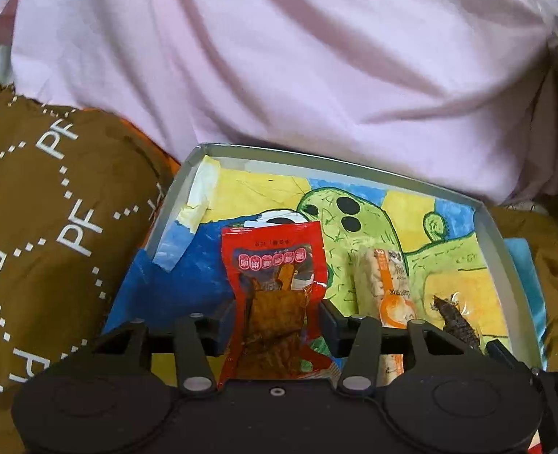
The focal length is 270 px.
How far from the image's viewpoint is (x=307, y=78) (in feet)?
0.783

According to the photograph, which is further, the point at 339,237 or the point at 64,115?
the point at 339,237

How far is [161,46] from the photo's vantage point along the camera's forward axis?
0.648 feet

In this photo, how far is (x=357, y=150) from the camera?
0.870 ft

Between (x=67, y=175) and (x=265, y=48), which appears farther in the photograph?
(x=265, y=48)

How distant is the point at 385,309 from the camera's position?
16.8 cm

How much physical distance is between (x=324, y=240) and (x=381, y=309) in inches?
3.48

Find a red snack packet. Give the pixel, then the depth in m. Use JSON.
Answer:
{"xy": [275, 251], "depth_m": 0.156}

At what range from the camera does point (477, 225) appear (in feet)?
0.898

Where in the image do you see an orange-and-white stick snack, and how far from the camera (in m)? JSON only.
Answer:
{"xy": [387, 280], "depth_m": 0.183}

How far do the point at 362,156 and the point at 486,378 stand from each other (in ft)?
0.821

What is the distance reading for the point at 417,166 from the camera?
276 millimetres

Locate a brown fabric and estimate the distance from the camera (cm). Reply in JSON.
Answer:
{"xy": [57, 226], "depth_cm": 12.6}

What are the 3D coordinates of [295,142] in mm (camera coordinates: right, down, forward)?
(16, -84, 263)

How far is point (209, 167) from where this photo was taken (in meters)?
0.260

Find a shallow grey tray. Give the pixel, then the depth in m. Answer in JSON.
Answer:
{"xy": [489, 244], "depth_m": 0.252}

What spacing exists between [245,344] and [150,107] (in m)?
0.221

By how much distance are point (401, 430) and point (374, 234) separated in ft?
0.737

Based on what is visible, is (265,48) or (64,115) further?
(265,48)

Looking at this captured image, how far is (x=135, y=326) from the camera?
3.27 inches

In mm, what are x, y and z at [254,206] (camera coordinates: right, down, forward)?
(-23, -19, 254)
